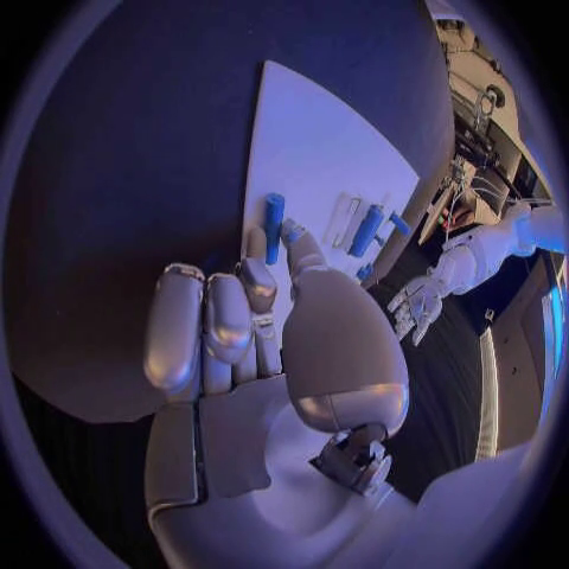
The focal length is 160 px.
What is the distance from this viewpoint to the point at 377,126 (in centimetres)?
12.1

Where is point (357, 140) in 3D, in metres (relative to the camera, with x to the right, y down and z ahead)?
(0.075, -0.113, 0.122)

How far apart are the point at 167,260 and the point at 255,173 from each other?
81 mm

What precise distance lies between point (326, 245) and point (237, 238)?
4.92 inches

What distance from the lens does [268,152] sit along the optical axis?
94 mm

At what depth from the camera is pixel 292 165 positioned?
109 millimetres

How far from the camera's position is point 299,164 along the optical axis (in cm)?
11.1

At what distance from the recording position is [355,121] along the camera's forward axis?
0.107 metres

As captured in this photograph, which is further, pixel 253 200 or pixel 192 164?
pixel 253 200

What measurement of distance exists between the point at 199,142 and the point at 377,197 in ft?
0.774

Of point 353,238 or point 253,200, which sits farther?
point 353,238

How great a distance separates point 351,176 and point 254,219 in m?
0.115

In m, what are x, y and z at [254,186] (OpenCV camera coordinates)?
(-0.019, -0.055, 0.104)

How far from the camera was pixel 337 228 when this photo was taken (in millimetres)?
180

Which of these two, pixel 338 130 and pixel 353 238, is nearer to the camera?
pixel 338 130

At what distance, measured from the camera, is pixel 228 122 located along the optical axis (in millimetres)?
70

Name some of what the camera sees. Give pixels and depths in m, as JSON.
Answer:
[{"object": "small blue peg", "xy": [273, 227], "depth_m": 0.117}]

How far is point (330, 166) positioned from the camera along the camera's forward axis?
12.8 centimetres
